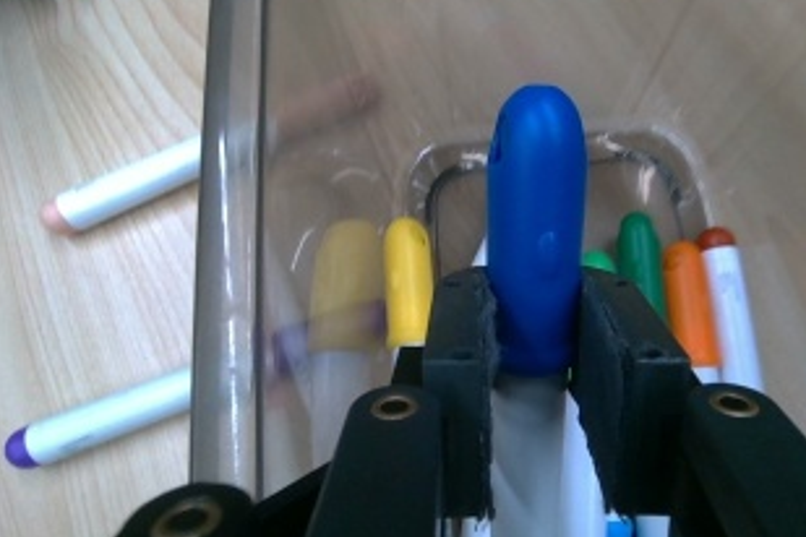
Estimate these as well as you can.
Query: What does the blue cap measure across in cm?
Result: 1.6 centimetres
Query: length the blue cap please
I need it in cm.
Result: 5.0 centimetres
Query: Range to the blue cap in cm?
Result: 9.6 centimetres
